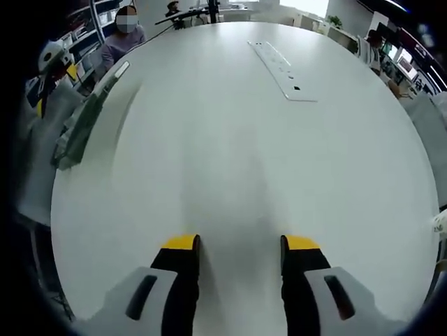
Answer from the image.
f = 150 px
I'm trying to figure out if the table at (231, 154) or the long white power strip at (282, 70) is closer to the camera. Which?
table
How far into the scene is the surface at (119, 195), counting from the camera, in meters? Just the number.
0.138
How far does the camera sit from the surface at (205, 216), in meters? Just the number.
0.131
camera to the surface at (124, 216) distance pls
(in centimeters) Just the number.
12.9
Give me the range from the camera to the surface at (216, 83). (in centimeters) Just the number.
20.9
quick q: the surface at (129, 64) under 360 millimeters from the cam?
Yes.
